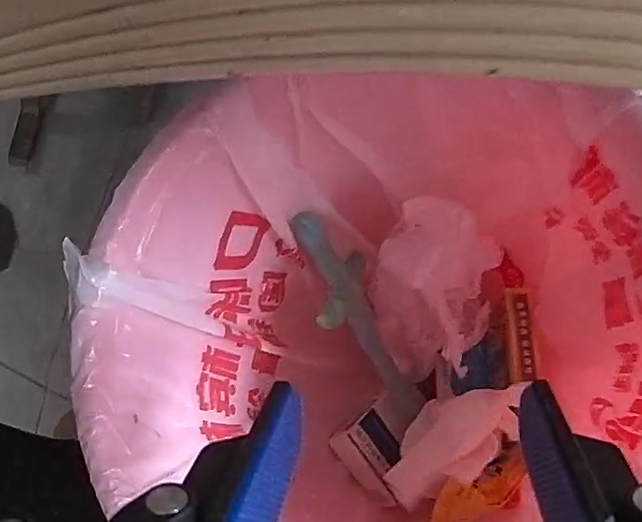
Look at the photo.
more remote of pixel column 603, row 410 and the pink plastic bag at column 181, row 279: The pink plastic bag at column 181, row 279
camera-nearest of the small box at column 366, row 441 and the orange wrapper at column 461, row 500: The orange wrapper
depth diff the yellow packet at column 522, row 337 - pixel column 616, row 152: 0.137 meters
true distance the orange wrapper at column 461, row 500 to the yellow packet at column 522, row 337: 0.106 meters
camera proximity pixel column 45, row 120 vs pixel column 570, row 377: Pixel column 570, row 377
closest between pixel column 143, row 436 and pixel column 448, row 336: Pixel column 143, row 436
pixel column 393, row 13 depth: 0.094 meters
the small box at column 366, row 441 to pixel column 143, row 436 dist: 0.173 meters
